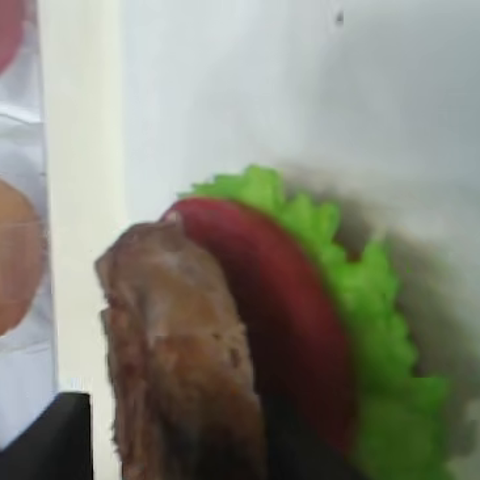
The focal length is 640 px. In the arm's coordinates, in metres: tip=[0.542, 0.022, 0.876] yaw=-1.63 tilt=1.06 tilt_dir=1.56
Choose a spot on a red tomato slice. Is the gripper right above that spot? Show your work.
Red tomato slice: at (282, 314)
Where the gripper would land: (276, 394)
Error right in the picture ≈ -0.002 m
Error up in the picture ≈ 0.017 m
Picture right, in the arm's axes = (cos(yaw), sin(yaw)) = (cos(-1.63), sin(-1.63)) = (-0.059, -0.998)
Picture up, in the arm's axes = (-sin(yaw), cos(yaw)) = (0.998, -0.059)
Move = error right × picture right + error up × picture up = -0.002 × (-0.059, -0.998) + 0.017 × (0.998, -0.059) = (0.017, 0.001) m
Goal = tip + move = (0.542, 0.022) + (0.017, 0.001) = (0.559, 0.023) m
Distance to move = √(0.017² + 0.001²) = 0.017 m
Lined up (within 0.02 m)? 0.017 < 0.02, so yes
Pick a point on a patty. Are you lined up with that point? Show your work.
Patty: at (181, 432)
Where the gripper would land: (276, 394)
Error right in the picture ≈ 0.013 m, ignoring height (the point only appears left of the landing spot because of the viewpoint)
Error up in the picture ≈ 0.010 m, ignoring height (the point only appears below the landing spot because of the viewpoint)
Picture right, in the arm's axes = (cos(yaw), sin(yaw)) = (cos(-1.63), sin(-1.63)) = (-0.059, -0.998)
Picture up, in the arm's axes = (-sin(yaw), cos(yaw)) = (0.998, -0.059)
Move = error right × picture right + error up × picture up = 0.013 × (-0.059, -0.998) + 0.010 × (0.998, -0.059) = (0.009, -0.014) m
Goal = tip + move = (0.542, 0.022) + (0.009, -0.014) = (0.551, 0.008) m
Distance to move = √(0.009² + (-0.014)²) = 0.017 m
Lined up (within 0.02 m)? 0.017 < 0.02, so yes
